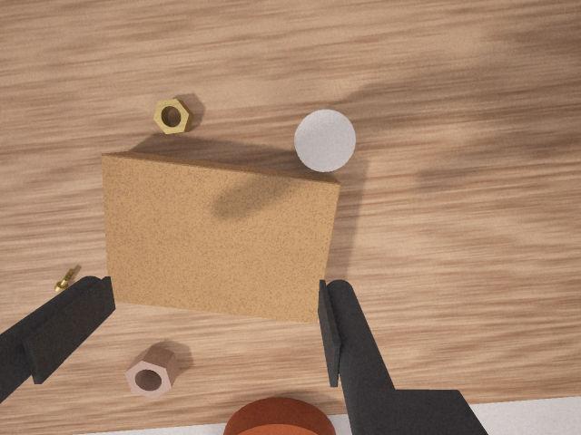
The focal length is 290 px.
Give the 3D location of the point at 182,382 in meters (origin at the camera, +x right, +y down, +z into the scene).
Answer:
(-0.091, 0.140, 0.244)

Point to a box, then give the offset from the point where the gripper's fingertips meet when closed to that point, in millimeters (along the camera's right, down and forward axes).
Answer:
(217, 236), offset (-13, -22, 52)

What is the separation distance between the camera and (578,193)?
0.651 feet

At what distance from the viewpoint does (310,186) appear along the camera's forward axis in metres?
0.17

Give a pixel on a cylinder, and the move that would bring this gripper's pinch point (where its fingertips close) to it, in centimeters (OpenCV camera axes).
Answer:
[325,140], offset (5.0, -7.2, 2.0)

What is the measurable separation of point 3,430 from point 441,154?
17.00 inches

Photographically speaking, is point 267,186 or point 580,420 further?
point 580,420

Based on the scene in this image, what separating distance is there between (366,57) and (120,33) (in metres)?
0.15

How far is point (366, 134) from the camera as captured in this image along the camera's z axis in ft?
0.62

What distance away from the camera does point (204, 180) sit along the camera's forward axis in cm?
16.8

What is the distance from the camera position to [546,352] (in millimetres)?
234

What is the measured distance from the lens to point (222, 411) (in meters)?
0.25

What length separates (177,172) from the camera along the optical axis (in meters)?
0.17

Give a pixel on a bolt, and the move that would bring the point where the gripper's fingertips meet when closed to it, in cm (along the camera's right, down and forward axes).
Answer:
(64, 281), offset (-13.3, 1.3, 8.6)

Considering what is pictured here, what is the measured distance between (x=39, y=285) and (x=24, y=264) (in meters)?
0.02

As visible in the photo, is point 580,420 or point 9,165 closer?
point 9,165

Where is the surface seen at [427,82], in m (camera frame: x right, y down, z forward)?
(0.085, -0.084, 0.180)

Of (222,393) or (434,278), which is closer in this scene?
(434,278)

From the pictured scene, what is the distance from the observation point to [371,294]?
0.22 meters

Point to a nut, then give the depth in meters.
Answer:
(163, 116), 0.180 meters

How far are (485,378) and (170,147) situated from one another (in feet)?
1.00
